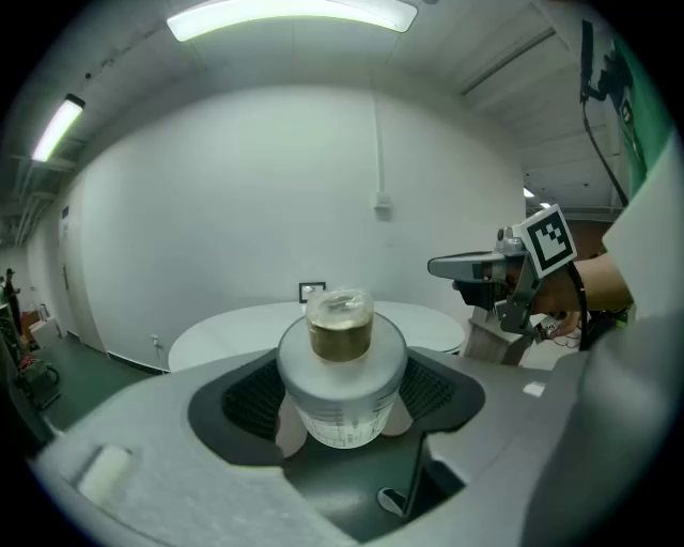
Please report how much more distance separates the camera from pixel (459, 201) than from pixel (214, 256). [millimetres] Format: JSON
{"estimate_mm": 217}
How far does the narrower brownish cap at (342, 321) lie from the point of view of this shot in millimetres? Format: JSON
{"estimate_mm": 59}
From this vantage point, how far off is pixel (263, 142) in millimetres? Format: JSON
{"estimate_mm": 743}
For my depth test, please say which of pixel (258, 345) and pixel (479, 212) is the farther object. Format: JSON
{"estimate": "pixel (479, 212)"}
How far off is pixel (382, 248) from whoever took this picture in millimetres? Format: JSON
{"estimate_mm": 958}
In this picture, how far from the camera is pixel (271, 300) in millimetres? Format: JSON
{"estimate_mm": 891}
